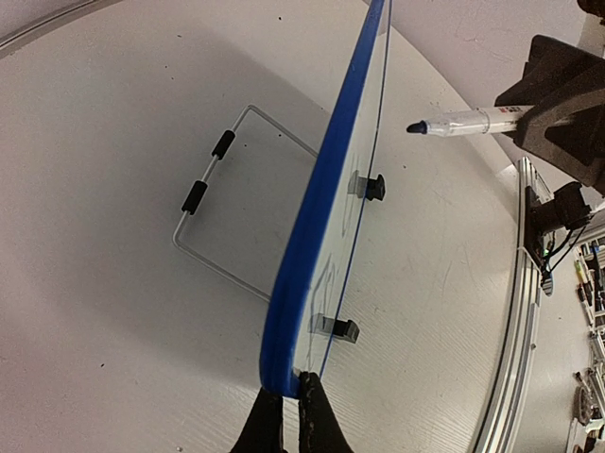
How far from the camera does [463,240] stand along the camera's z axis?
1.376 ft

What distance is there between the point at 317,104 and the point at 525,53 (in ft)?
1.70

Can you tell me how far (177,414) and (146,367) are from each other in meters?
0.04

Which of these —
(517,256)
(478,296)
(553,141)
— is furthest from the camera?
(517,256)

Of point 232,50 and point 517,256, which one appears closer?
point 232,50

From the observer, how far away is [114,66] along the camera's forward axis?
264 mm

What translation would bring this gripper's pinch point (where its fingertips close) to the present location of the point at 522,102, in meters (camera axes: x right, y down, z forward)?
(0.101, -0.105, 0.018)

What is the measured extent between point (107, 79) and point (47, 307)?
0.700 ft

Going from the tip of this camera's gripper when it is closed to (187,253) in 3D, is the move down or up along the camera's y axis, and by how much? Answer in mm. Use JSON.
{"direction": "up", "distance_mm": 27}

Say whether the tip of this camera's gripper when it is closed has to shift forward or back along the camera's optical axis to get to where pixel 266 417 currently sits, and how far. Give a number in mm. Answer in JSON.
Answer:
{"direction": "back", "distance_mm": 27}

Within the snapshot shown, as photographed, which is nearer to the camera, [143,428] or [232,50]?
[143,428]

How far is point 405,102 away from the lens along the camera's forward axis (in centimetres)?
47.7

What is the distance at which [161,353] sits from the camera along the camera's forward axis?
203mm

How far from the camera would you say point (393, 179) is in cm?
38.7

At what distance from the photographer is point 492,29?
0.50 meters

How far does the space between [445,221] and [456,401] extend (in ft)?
0.79

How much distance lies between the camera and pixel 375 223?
13.55 inches

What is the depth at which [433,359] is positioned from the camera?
317mm

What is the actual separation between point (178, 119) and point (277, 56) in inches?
6.83

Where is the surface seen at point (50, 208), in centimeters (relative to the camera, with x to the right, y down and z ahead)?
(-18.7, -1.0, 19.8)

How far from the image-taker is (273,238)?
0.917ft

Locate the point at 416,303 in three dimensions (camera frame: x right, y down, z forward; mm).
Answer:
(135, 92, 332)

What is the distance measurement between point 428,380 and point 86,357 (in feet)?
1.08

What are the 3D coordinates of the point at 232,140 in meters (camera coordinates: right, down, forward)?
(-0.056, -0.073, 0.281)

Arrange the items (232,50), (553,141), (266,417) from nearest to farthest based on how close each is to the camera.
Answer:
(266,417) → (553,141) → (232,50)

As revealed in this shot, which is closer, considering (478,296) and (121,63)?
(121,63)

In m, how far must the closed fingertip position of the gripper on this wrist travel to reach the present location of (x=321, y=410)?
0.03
